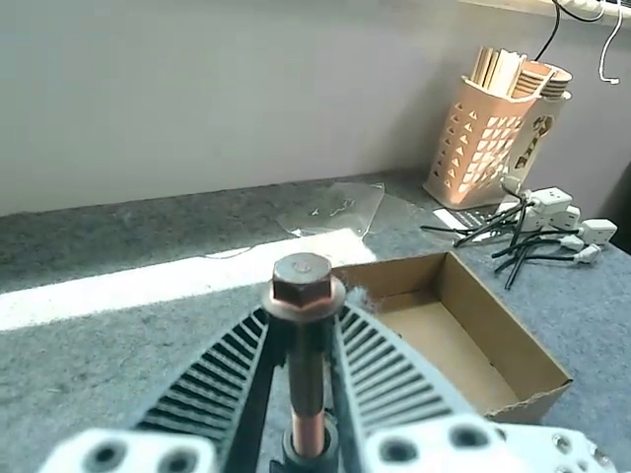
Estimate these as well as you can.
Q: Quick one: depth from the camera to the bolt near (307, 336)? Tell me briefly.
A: The bolt near (307, 336) sits 11cm from the camera.
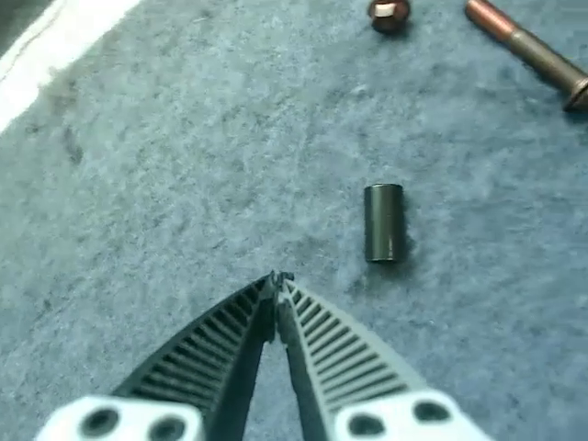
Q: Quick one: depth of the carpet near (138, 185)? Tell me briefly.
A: The carpet near (138, 185) sits 25cm from the camera.
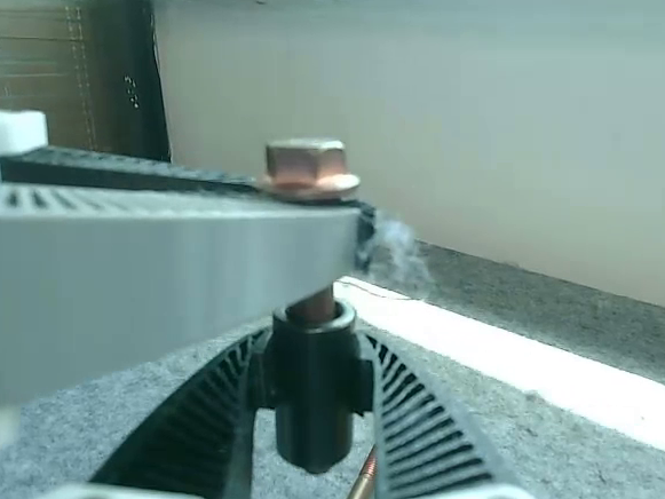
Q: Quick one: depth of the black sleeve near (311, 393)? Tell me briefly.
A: The black sleeve near (311, 393) sits 12cm from the camera.
